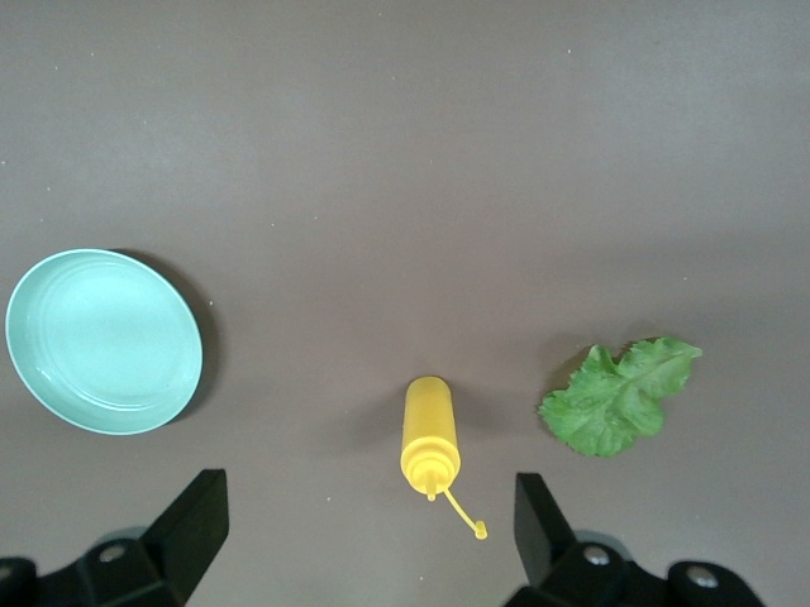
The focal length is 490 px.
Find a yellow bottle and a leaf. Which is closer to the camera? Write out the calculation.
Yellow bottle: pixel (432, 460), depth: about 37.5 cm
Leaf: pixel (609, 405), depth: about 50.7 cm
Depths: 37.5 < 50.7
Closer to the camera: yellow bottle
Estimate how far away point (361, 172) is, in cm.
46.3
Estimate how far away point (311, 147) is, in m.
0.46
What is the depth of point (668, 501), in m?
0.55
